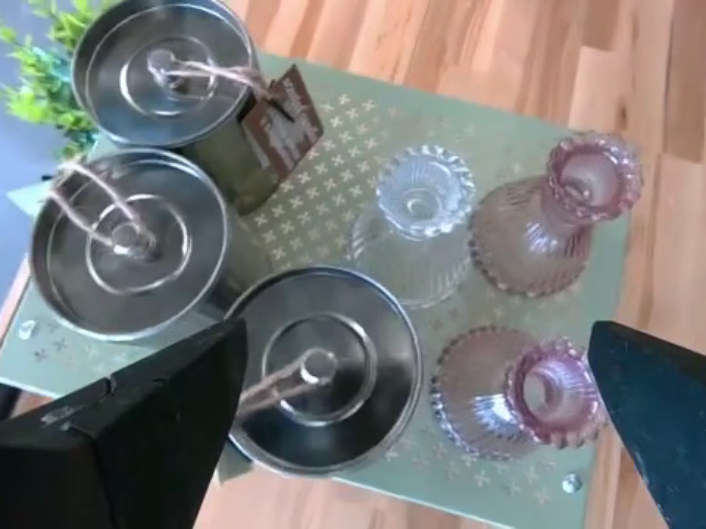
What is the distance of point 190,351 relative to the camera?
8.8cm

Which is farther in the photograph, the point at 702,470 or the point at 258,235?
the point at 258,235

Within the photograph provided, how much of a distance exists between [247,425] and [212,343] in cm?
9.5

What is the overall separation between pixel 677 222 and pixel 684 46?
19.9cm

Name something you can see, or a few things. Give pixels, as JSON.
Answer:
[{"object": "clear holder", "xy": [418, 213]}]

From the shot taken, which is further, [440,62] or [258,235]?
[440,62]

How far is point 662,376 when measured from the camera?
0.263 ft

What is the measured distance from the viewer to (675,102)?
1.513 feet

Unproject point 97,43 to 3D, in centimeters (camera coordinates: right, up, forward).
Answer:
(-10.5, 9.1, 20.2)

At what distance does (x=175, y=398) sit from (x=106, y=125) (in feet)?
0.509

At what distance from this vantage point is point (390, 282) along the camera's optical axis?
266 mm

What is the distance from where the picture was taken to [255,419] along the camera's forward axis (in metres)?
0.177

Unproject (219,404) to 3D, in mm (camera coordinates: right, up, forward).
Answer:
(-26, -27, 94)

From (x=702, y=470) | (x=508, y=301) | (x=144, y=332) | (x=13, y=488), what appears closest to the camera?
(x=13, y=488)

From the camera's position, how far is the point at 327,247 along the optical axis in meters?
0.273

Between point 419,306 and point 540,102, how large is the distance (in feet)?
1.020

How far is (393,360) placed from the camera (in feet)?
0.597

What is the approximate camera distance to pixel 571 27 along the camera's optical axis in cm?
48.5
